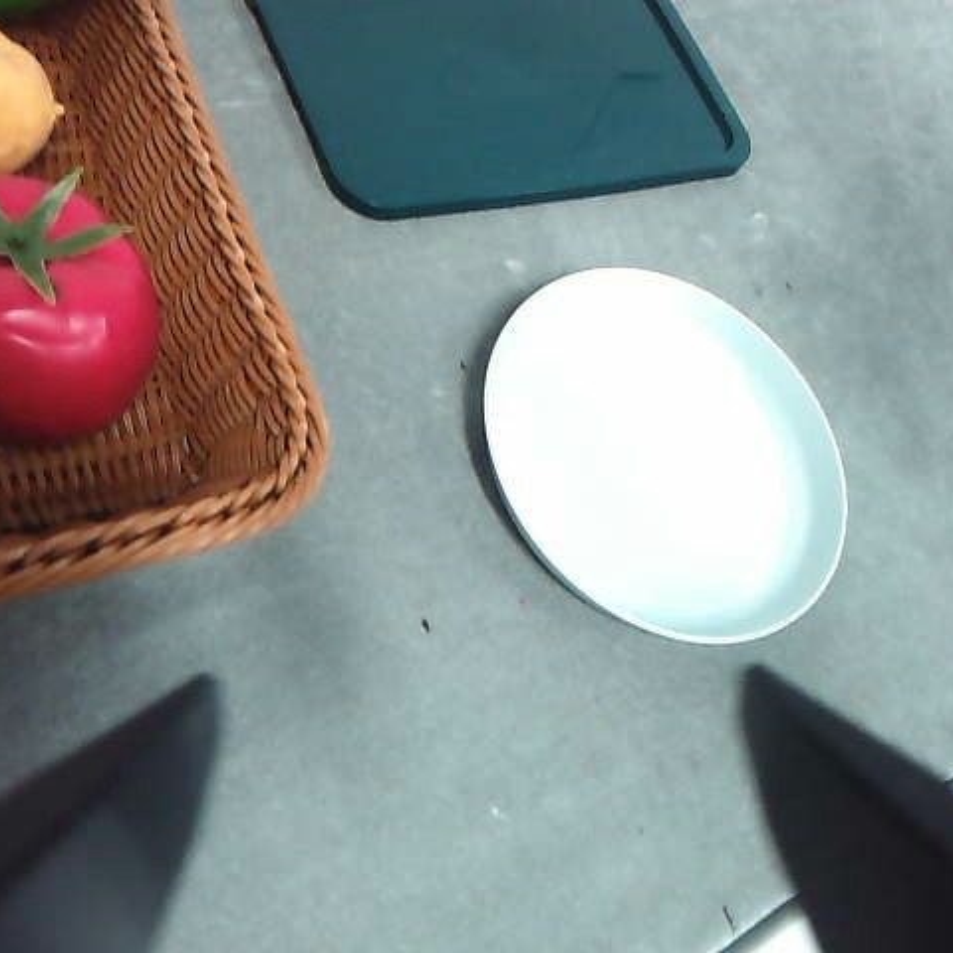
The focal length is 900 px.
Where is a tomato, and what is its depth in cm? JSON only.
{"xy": [20, 296], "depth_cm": 26.0}
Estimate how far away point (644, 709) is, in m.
0.371
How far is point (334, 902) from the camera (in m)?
0.300
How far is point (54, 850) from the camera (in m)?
0.084
